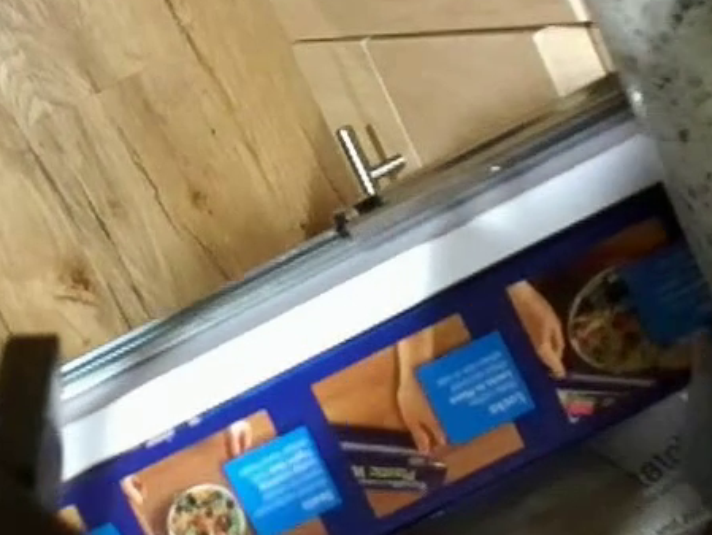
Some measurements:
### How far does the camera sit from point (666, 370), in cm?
about 37.1 cm

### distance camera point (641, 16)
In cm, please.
about 28.7 cm

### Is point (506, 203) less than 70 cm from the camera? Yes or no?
yes

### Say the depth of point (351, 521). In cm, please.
about 35.8 cm

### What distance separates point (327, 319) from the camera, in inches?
about 14.0 in

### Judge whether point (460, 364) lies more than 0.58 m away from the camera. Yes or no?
no

